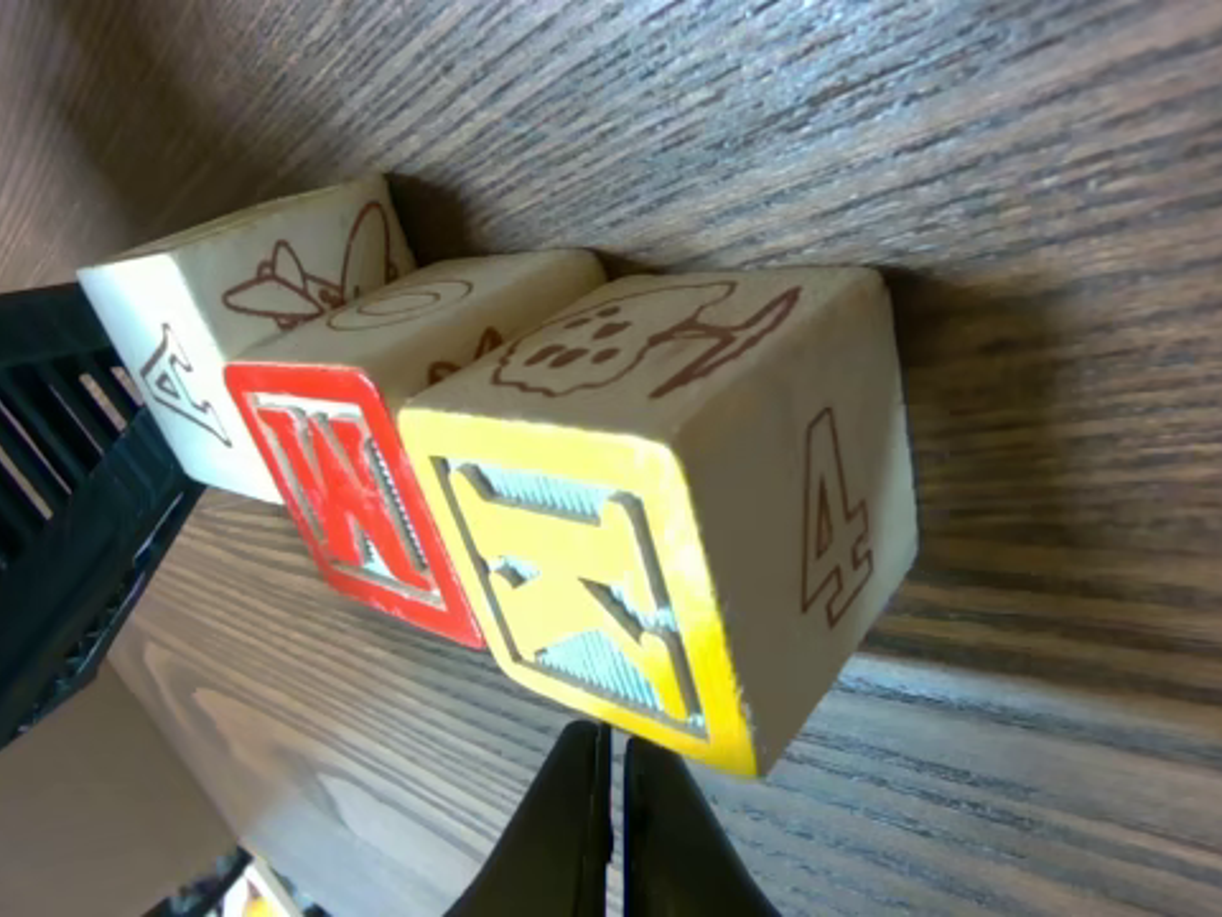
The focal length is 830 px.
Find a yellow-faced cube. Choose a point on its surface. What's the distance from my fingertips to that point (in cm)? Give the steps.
Where the fingertips would meet: pixel (613, 759), depth ≈ 9.5 cm
Yellow-faced cube: pixel (660, 459), depth ≈ 4.9 cm
Ahead = object depth - fingertip depth = 4.9 - 9.5 = -4.6 cm
Right of the fingertips ≈ 0.3 cm
Down from the fingertips ≈ -3.5 cm
Total distance = √(ahead² + right² + down²) = √((-4.6)² + 0.3² + (-3.5)²) = 5.8 cm
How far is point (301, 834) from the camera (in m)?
0.391
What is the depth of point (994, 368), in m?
0.065
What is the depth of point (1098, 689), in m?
0.074
